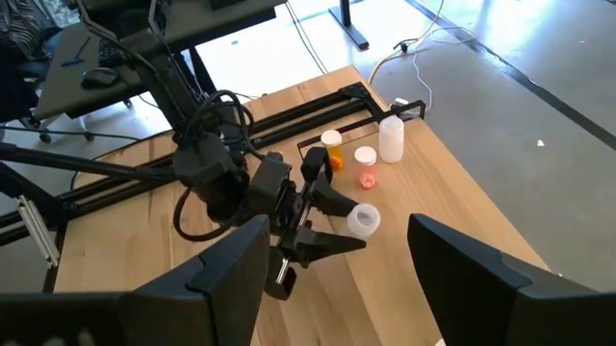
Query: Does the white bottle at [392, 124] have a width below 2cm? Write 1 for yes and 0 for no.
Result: 0
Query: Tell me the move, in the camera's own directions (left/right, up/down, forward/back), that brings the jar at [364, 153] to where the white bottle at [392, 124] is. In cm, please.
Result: Right: 3.8cm / up: 3.8cm / forward: 0.5cm
